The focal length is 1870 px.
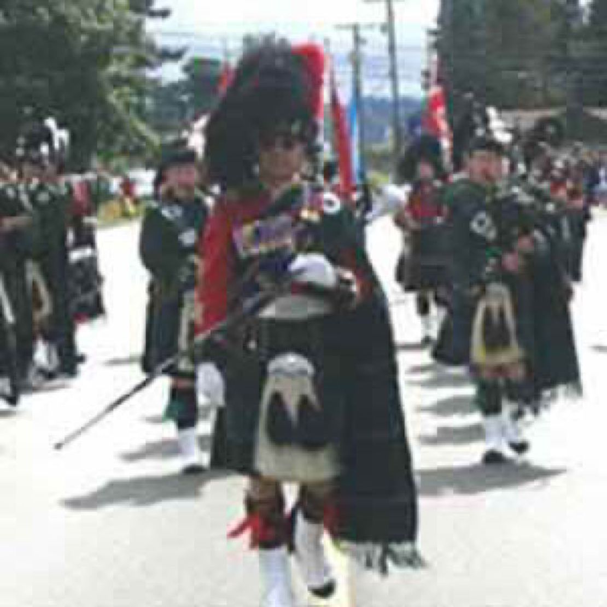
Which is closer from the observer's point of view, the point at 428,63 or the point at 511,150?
the point at 511,150

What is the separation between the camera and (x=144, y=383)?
6555 mm

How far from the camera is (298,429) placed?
6.30m

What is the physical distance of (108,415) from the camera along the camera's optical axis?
12633 millimetres

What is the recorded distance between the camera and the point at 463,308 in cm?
1012

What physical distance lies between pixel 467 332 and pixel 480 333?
0.12m

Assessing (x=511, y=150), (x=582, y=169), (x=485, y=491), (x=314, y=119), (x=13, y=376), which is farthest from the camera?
(x=582, y=169)

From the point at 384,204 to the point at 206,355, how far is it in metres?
0.87

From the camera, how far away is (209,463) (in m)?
10.2

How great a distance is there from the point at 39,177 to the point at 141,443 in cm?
390

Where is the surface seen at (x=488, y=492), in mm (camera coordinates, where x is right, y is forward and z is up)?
(903, 9125, -922)

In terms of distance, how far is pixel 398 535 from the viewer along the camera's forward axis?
6406 millimetres

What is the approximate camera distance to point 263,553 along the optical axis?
645 cm

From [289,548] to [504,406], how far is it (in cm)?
370

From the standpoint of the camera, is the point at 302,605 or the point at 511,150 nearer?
the point at 302,605

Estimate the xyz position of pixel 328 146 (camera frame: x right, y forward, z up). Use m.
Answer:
(0.11, 8.33, 0.70)

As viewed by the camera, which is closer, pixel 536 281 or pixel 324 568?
pixel 324 568

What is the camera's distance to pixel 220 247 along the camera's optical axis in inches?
254

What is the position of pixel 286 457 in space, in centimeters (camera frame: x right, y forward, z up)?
(-6, 630, -52)

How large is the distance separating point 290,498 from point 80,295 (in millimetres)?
8222

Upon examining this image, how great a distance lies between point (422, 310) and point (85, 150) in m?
48.4

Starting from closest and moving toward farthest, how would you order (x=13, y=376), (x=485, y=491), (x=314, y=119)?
(x=314, y=119)
(x=485, y=491)
(x=13, y=376)

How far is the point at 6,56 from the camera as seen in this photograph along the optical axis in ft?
198
